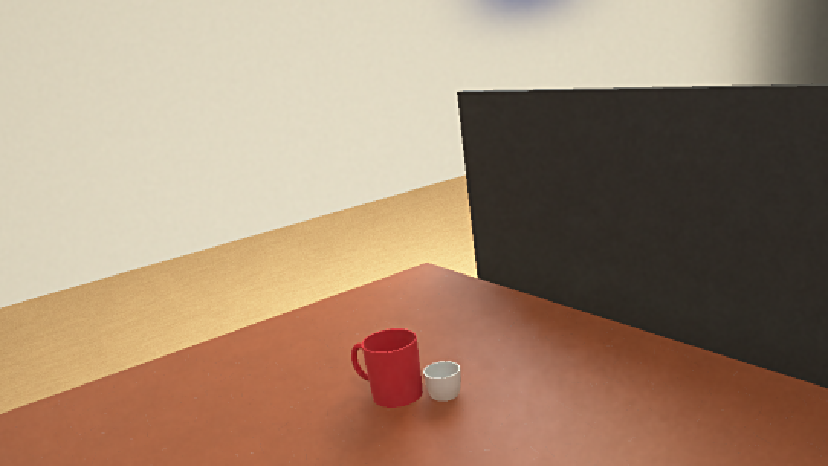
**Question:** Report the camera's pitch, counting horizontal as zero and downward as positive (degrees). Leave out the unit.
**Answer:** 16

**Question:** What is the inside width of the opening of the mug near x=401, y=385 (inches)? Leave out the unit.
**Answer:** 3.1

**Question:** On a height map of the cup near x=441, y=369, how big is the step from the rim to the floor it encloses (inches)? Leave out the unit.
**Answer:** 1.4

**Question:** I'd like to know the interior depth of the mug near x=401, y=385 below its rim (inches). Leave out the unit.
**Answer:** 3.5

